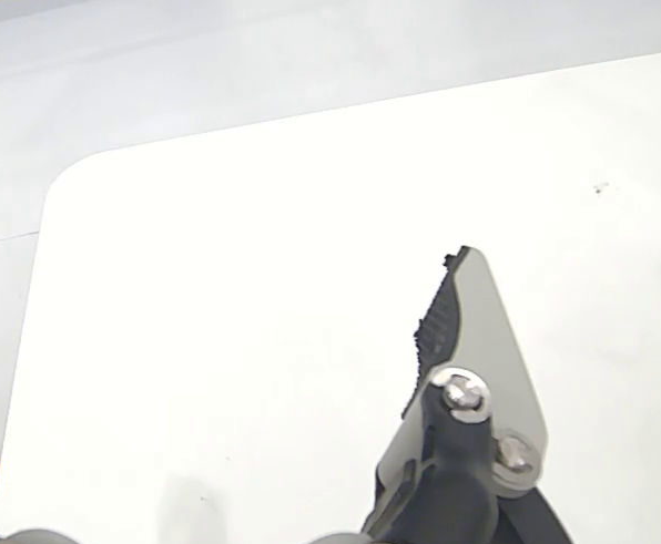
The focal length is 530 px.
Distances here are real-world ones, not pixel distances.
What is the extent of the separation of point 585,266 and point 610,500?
134mm

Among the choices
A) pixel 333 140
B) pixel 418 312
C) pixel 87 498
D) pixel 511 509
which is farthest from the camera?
pixel 333 140

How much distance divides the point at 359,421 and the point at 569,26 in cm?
193.1

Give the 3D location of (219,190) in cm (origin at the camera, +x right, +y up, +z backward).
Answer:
(-8.0, 6.0, -38.6)

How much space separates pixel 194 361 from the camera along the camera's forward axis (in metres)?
0.300

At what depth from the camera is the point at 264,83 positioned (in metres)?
1.664

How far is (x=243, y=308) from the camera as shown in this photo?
0.323 metres

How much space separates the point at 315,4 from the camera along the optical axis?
78.15 inches

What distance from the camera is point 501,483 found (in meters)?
0.092

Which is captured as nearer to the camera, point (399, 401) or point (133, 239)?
point (399, 401)

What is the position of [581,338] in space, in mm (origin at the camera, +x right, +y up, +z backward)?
(130, -34, -322)

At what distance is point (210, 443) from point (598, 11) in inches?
82.37

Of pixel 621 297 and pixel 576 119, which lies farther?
pixel 576 119

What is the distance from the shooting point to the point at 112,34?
1884 mm

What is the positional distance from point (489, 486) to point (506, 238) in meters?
0.297

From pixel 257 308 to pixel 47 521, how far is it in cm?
16.1

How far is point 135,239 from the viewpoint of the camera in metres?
0.354

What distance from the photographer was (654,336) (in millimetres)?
325

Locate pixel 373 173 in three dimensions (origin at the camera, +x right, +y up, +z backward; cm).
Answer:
(3.0, 7.1, -39.7)

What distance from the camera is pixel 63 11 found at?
2.025m

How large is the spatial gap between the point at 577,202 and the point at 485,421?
0.329 m

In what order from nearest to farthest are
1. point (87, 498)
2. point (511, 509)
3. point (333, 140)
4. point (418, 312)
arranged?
point (511, 509), point (87, 498), point (418, 312), point (333, 140)

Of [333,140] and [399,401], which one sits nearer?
[399,401]
